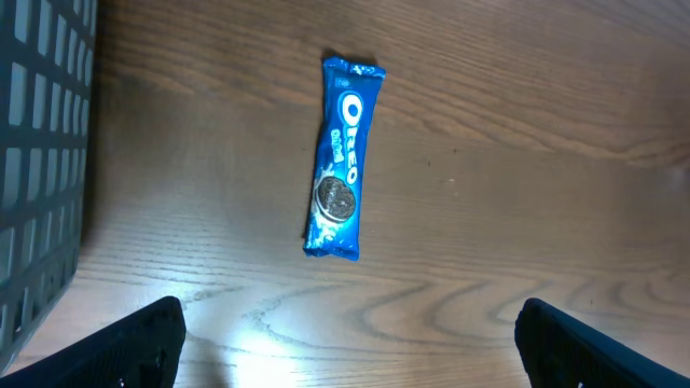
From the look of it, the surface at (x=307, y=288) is 38 centimetres from the camera.
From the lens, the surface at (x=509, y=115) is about 44 centimetres away.
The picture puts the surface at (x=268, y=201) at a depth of 35 centimetres.
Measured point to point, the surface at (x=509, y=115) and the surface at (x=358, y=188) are 23 centimetres apart.
